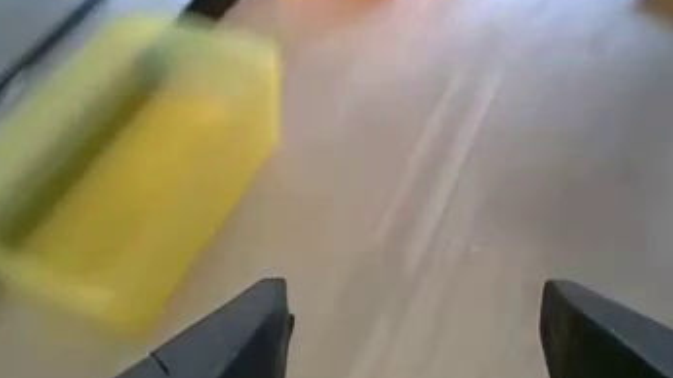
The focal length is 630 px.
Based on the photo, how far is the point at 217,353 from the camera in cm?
7.6

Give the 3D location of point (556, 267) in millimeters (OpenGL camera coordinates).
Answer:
(120, -43, -342)

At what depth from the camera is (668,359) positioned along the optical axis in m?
0.073

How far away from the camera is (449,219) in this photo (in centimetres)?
37.0

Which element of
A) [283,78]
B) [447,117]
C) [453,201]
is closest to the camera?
[453,201]

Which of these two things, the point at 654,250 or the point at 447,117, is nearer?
the point at 654,250

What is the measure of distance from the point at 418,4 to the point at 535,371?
305mm

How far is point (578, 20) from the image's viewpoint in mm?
469

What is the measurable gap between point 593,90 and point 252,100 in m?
0.228

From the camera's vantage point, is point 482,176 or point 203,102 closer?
point 482,176

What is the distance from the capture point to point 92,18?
6.665 ft

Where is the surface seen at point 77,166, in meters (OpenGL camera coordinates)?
(-0.170, 0.015, -0.413)

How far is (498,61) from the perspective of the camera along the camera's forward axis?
44.9 cm

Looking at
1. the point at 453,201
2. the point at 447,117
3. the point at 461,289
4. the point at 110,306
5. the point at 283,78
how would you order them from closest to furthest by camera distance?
the point at 110,306, the point at 461,289, the point at 453,201, the point at 447,117, the point at 283,78

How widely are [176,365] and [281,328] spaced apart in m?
0.029

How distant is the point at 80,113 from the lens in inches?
16.06

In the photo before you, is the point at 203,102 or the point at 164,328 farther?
the point at 203,102

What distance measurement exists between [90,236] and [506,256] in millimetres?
247

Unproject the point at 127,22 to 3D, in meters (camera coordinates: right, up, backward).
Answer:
(-0.136, 0.109, -0.415)

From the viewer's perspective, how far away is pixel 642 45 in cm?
44.6

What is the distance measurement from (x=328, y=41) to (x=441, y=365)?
26.8cm

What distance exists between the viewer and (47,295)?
1.081 feet

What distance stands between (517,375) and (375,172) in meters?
0.150
